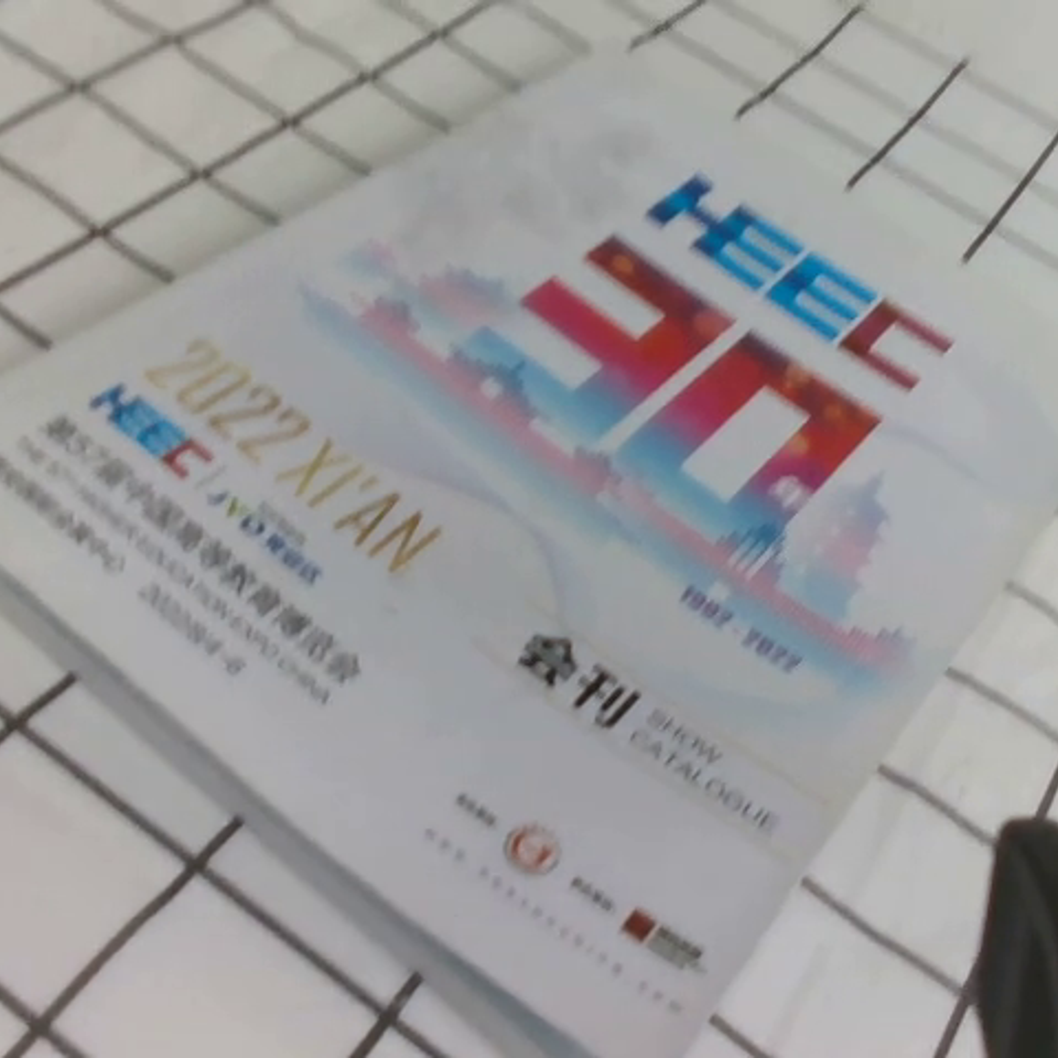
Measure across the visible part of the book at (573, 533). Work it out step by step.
True size ≈ 20.8 cm
Endpoints: (195, 274), (887, 749)
Size in the image = √((887 − 195)² + (749 − 274)²) = 839 px
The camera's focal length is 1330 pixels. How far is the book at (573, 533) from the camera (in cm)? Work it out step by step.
Distance from the camera = focal length × true size / size in the image = 1330 × 20.8 / 839 = 33.0 cm
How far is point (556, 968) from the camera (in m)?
0.259
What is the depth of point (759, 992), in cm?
27.7
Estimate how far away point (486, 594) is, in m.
0.310
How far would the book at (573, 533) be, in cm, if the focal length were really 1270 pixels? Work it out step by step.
Distance from the camera = focal length × true size / size in the image = 1270 × 20.8 / 839 = 31.5 cm
